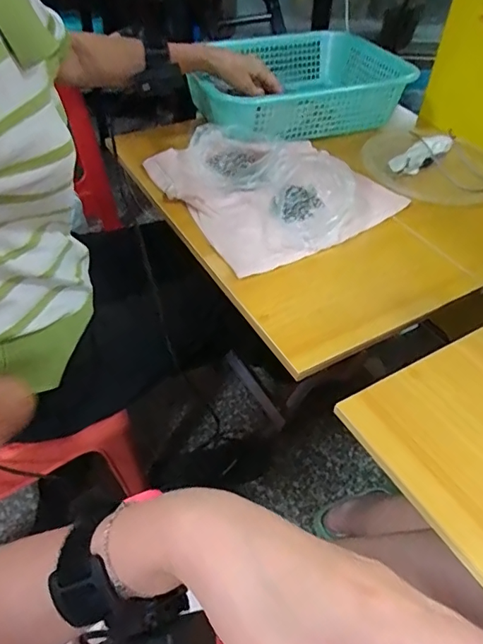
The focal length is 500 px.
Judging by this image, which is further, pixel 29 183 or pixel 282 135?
pixel 282 135

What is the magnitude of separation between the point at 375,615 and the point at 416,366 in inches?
13.74

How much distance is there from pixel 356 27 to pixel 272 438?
1485mm

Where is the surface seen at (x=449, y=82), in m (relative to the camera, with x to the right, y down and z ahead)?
(0.390, -0.449, 0.930)

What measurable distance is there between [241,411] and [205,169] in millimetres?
561

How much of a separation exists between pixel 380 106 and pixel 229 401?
2.225 ft

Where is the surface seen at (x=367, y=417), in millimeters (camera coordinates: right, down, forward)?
(117, 89, 461)

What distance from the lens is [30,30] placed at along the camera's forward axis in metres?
0.480

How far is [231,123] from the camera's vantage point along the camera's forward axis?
805 mm

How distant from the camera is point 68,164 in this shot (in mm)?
483

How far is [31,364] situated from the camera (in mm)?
554

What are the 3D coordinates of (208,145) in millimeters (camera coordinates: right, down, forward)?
(-54, -291, 814)

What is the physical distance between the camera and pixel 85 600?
0.800 ft

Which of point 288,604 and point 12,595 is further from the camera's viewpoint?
point 12,595

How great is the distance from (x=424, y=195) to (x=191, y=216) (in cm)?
37.9

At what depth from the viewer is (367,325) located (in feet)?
1.942

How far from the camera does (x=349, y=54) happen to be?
104.0 cm

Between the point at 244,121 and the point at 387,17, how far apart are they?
1.288 m

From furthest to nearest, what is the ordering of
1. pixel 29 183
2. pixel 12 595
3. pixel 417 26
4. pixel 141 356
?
pixel 417 26
pixel 141 356
pixel 29 183
pixel 12 595

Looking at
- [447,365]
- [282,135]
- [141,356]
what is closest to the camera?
[447,365]

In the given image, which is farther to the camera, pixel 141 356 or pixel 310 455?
pixel 310 455

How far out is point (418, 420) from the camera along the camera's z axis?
0.462 metres

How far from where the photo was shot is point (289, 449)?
103.6 cm
